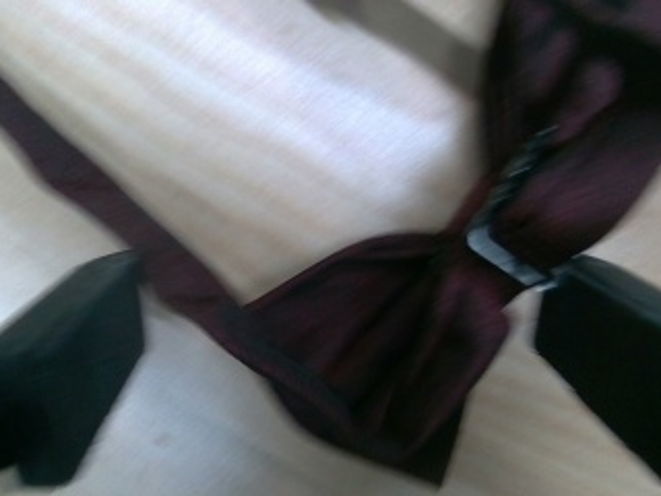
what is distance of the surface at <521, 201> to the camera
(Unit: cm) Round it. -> 9 cm.
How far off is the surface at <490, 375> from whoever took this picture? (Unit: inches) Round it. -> 5 in.
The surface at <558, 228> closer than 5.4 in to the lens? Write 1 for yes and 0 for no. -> 1
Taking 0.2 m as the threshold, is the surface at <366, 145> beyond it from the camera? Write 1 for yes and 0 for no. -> 0
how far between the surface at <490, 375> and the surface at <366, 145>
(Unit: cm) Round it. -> 7 cm.
